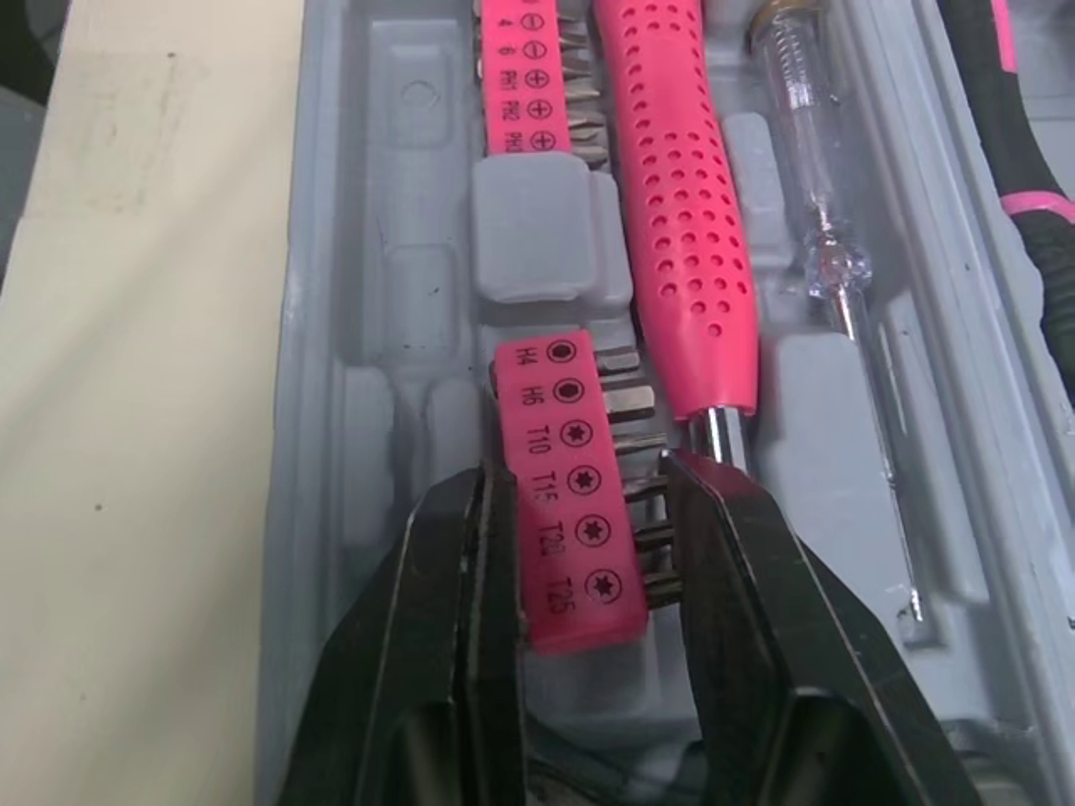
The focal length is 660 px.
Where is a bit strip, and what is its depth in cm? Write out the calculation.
Location: (561, 418)
Edges: (537, 336), (592, 647)
Apparent size = √((592 − 537)² + (647 − 336)²) = 316 px
Actual size ≈ 4.7 cm
Depth = focal length × actual size ÷ apparent size = 660 × 4.7 ÷ 316 = 9.8 cm
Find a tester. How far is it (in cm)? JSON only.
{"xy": [832, 254], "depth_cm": 12.6}
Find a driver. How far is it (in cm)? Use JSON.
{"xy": [674, 204], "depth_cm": 12.0}
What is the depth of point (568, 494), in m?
0.096
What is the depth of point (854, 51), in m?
0.134
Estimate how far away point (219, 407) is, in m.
0.125
